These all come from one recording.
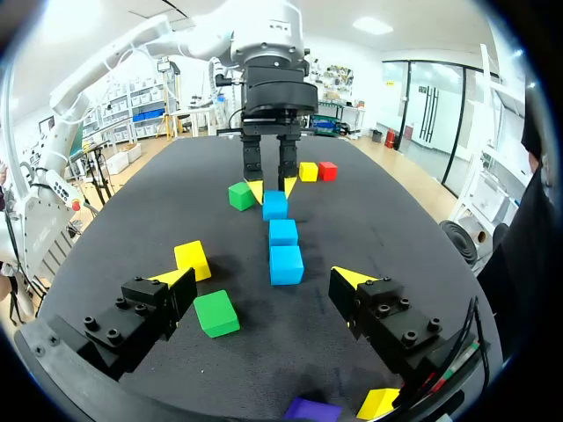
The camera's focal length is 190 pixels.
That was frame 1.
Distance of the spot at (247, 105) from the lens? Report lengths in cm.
17.4 cm

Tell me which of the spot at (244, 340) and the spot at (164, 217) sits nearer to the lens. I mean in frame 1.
The spot at (244, 340)

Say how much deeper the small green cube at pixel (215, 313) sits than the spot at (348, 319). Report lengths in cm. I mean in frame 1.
5.0 cm

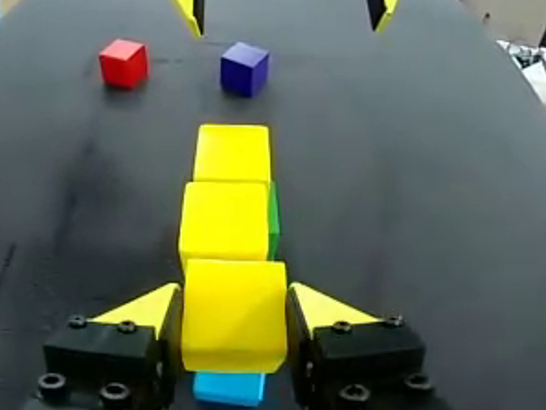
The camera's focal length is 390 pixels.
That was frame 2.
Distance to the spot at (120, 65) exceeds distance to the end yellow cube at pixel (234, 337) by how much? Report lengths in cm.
18.2 cm

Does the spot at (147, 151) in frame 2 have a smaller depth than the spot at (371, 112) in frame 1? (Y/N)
Y

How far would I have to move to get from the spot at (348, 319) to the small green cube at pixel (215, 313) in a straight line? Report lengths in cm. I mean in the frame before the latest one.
9.9 cm

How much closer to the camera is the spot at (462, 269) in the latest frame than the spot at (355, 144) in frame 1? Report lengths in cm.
321.6 cm

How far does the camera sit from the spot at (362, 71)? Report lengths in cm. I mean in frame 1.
336.7 cm

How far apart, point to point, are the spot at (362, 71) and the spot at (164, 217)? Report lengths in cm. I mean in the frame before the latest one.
525.8 cm

